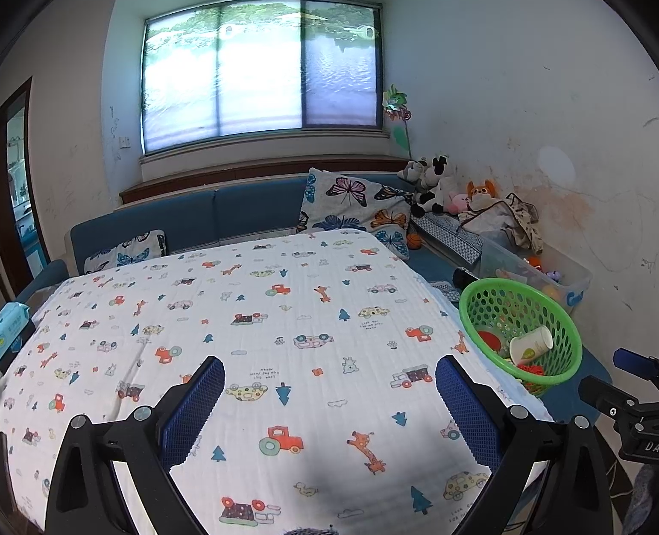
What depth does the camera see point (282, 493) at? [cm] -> Estimated at 16.7 centimetres.
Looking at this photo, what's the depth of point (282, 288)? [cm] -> It's roughly 47.5 centimetres from the lens.
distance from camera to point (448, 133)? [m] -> Around 1.322 metres.
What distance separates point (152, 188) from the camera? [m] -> About 1.387 metres from the camera.
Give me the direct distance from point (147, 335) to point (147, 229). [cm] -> Approximately 116.6 centimetres.
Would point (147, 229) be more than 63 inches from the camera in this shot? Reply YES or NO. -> NO
